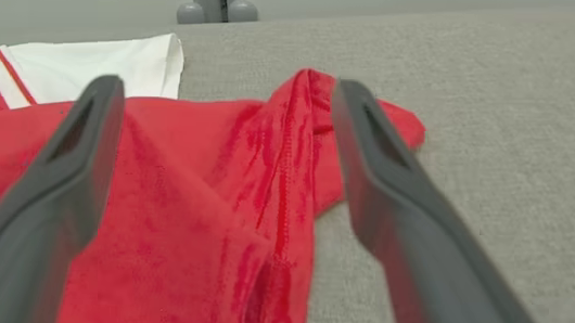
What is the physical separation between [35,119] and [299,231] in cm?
13.5

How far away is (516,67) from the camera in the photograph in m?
0.330

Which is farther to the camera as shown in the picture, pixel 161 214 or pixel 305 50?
pixel 305 50

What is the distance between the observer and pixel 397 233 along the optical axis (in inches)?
3.26

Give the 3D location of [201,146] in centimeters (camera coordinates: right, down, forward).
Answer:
(-4.0, -0.7, 24.2)

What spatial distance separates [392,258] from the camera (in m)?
0.085

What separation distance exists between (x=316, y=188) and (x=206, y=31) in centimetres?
19.9

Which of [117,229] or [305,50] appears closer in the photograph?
[117,229]

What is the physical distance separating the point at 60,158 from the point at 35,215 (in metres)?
0.012

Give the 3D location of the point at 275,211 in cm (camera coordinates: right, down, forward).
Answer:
(-0.6, 2.0, 23.1)

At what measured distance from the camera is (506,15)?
392 millimetres

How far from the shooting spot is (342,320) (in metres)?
0.208

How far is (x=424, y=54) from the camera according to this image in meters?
0.347

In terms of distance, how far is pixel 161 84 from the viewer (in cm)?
31.1

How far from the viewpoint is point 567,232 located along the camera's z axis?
0.236 m

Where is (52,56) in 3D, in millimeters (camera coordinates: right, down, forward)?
(-144, -63, 307)

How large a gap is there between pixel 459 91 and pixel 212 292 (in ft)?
0.622

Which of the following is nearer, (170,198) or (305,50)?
(170,198)

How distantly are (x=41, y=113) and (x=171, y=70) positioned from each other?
0.097 metres

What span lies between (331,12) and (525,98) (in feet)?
1.361

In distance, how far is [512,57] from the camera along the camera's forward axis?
33.8cm
